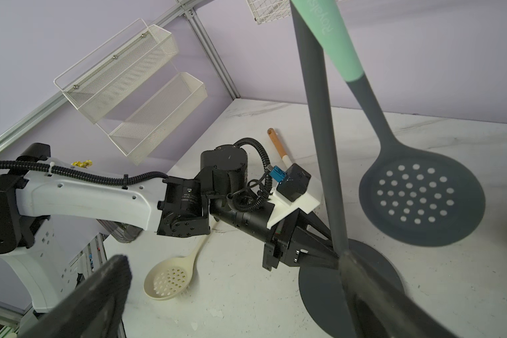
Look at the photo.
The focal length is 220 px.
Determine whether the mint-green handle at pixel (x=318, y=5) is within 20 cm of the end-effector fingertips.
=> yes
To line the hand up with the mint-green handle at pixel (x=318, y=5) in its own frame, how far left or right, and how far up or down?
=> right: 4.0 cm, up: 9.2 cm
